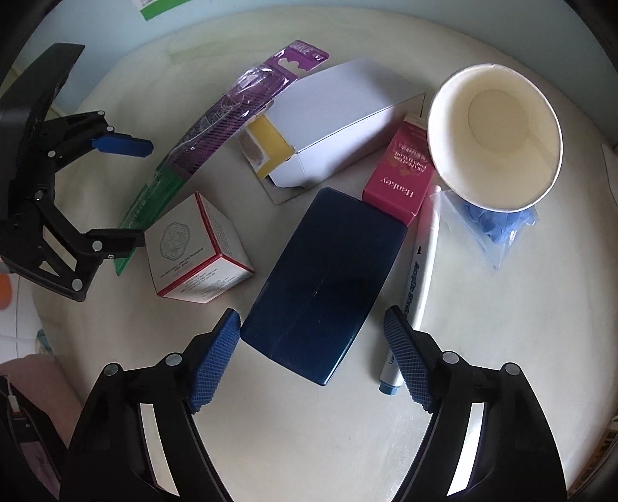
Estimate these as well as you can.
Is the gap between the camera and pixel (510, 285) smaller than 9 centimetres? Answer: Nope.
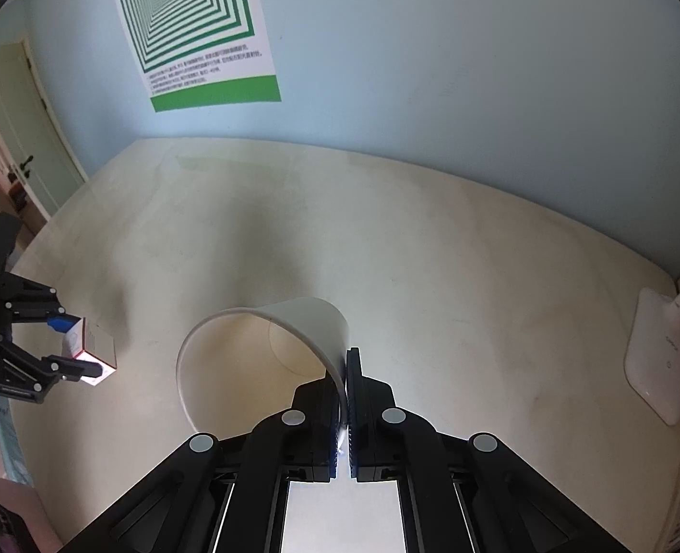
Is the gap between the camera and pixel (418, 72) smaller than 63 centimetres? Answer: Yep.
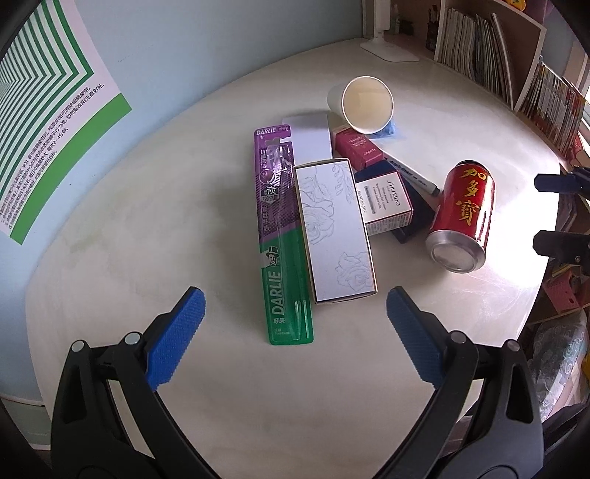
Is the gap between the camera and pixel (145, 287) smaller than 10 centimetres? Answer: Nope.
